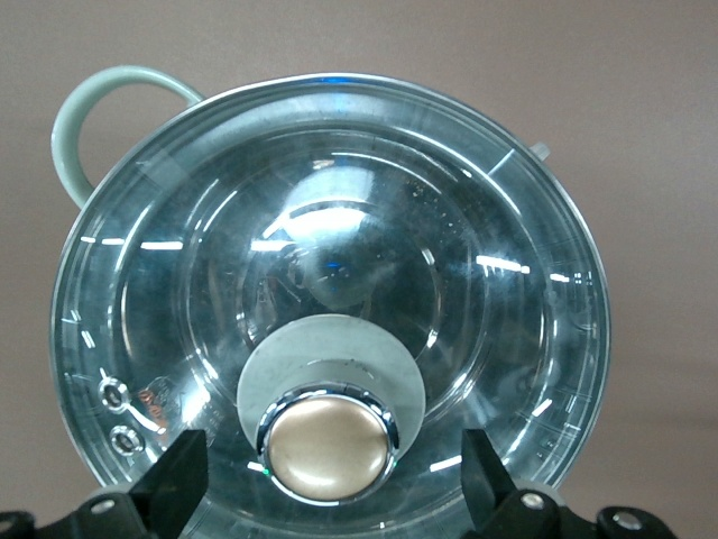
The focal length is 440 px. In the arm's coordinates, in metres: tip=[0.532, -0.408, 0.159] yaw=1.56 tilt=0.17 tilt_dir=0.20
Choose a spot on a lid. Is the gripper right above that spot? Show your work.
Lid: pixel (348, 197)
Going straight down, the gripper lands at: (335, 438)
Error right in the image ≈ 0.008 m
Error up in the image ≈ 0.086 m
Image right, in the arm's axes = (cos(yaw), sin(yaw)) = (cos(1.56), sin(1.56)) = (0.011, 1.000)
Image up, in the arm's axes = (-sin(yaw), cos(yaw)) = (-1.000, 0.011)
Move = error right × image right + error up × image up = 0.008 × (0.011, 1.000) + 0.086 × (-1.000, 0.011) = (-0.086, 0.009) m
New position = tip + move = (0.532, -0.408) + (-0.086, 0.009) = (0.446, -0.399) m
Distance to move = √((-0.086)² + 0.009²) = 0.086 m
Lined up (within 0.02 m)? 0.086 ≥ 0.02, so no
